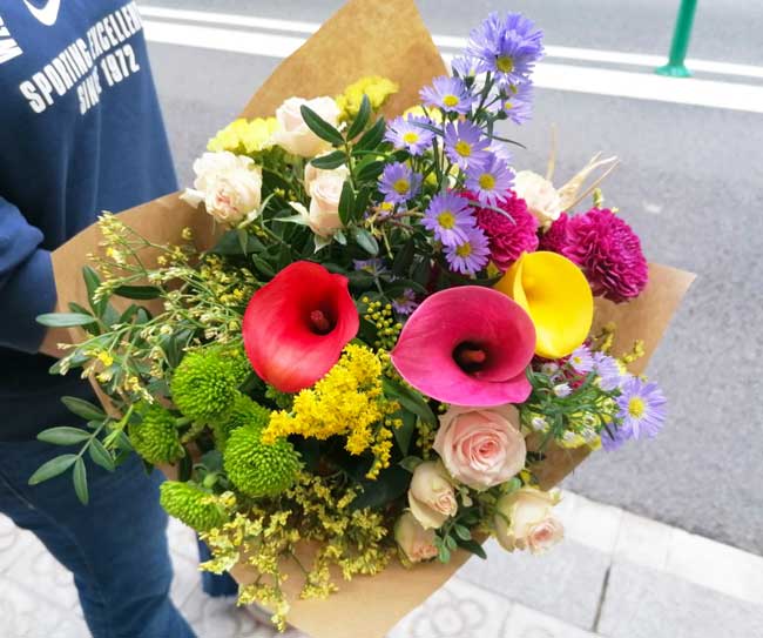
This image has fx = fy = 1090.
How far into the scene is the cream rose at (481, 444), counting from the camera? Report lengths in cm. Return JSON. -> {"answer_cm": 61.3}
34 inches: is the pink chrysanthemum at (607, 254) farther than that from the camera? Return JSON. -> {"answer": false}
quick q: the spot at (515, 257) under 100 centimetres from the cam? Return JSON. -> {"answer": true}
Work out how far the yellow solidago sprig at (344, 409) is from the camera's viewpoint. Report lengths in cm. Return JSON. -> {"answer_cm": 59.4}
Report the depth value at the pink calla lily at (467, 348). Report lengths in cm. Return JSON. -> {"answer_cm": 65.0}
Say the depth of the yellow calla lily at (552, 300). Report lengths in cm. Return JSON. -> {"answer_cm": 64.7}
